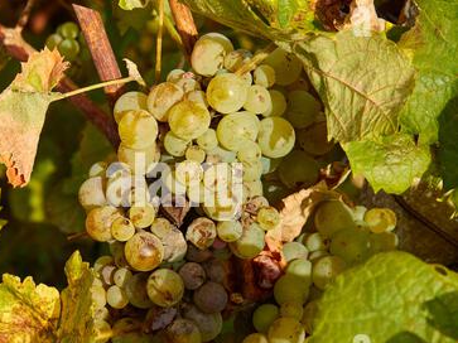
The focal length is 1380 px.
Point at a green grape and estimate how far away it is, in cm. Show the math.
Position in the image: (237, 129)
Opposite edges: (218, 140), (258, 119)
Size in the image = sqrt((258 - 218)^2 + (140 - 119)^2) = 45 px
Physical size ≈ 1.5 cm
Distance from the camera = focal length * physical size / size in the image = 1380 * 1.5 / 45 = 46.0 cm
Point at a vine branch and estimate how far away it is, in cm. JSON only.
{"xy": [63, 86], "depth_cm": 53.0}
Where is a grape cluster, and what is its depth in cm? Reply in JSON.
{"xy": [187, 196], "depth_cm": 47.6}
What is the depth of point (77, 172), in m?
0.64
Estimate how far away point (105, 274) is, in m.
0.49
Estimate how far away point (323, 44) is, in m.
0.47
